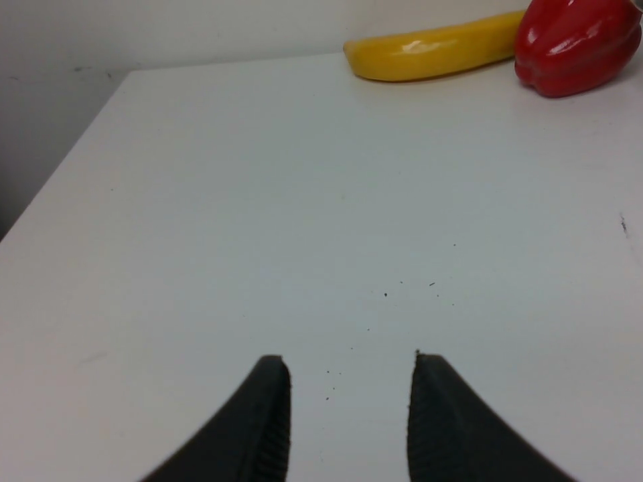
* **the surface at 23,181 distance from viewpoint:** 28.6 inches
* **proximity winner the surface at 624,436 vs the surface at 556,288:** the surface at 624,436
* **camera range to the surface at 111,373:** 12.2 inches
